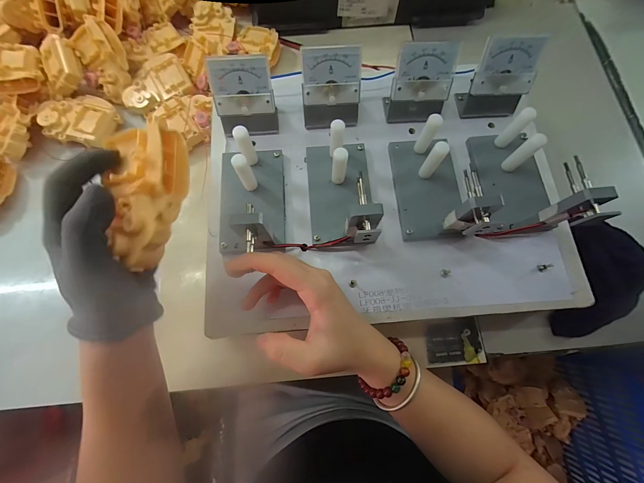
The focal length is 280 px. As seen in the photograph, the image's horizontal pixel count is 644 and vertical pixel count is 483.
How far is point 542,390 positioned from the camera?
0.808m

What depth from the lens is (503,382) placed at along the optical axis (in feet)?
2.843

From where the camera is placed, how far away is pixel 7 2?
387 mm

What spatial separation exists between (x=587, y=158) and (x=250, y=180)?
0.543 metres

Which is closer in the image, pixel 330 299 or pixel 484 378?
pixel 330 299

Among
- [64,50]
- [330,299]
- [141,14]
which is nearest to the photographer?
[330,299]

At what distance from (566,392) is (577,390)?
27mm

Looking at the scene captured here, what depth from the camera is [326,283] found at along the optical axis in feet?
0.733

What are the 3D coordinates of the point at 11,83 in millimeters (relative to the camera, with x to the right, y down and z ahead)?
(-419, -214, 375)

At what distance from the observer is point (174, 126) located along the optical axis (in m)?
0.394

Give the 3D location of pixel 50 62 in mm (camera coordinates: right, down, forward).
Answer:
(-375, -248, 385)

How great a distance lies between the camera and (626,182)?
43.9cm

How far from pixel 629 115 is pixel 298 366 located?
2.004 ft

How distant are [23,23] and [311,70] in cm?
45.9

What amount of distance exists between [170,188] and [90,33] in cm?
36.9

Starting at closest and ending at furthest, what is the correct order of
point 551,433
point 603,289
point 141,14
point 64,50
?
point 603,289
point 64,50
point 141,14
point 551,433

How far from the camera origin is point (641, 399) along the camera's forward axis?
2.258 feet

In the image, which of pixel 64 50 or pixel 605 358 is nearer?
pixel 64 50

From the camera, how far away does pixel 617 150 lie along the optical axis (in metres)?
0.422

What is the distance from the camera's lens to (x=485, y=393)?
0.802 meters

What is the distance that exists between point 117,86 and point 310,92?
1.014 feet

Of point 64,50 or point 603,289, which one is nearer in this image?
point 603,289

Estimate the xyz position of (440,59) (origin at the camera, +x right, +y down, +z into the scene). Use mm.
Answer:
(126, -194, 296)
